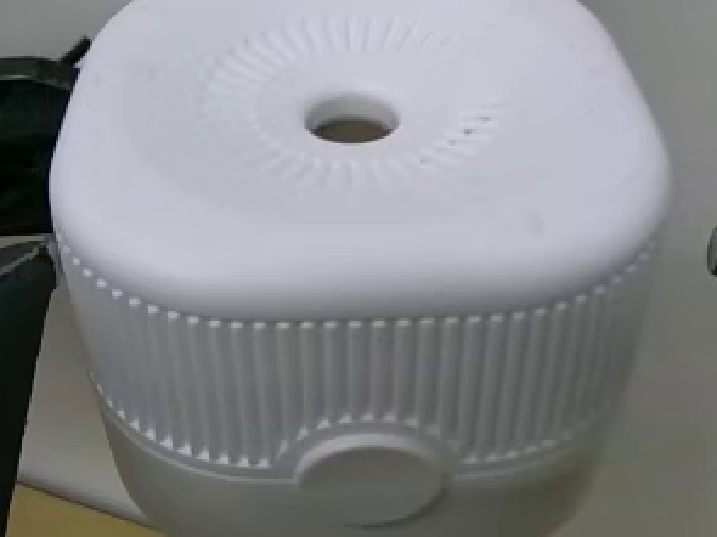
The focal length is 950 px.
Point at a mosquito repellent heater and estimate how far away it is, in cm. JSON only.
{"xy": [353, 217], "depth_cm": 7.8}
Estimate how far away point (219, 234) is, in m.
0.078
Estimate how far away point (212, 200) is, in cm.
8.1
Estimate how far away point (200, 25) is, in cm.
10.6
